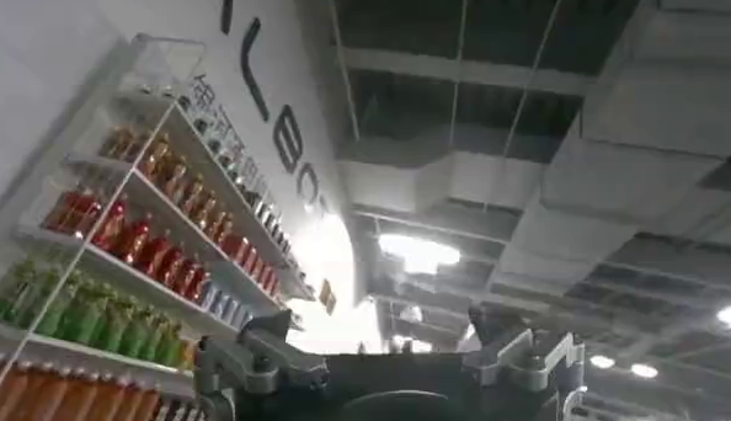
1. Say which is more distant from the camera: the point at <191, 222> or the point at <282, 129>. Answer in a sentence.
The more distant is the point at <282, 129>.
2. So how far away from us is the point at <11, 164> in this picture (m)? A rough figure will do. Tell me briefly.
1.4 m.
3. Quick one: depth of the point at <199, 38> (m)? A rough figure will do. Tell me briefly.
Approximately 2.2 m.
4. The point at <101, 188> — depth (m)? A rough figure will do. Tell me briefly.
Around 1.5 m.
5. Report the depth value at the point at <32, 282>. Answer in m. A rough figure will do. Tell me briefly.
Roughly 1.3 m.
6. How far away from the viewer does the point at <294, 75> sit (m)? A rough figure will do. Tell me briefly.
Estimated at 3.4 m.
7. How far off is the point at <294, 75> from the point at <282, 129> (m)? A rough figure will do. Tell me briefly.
Roughly 0.5 m in a straight line.
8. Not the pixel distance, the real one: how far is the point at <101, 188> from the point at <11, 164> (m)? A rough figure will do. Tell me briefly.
roughly 0.3 m
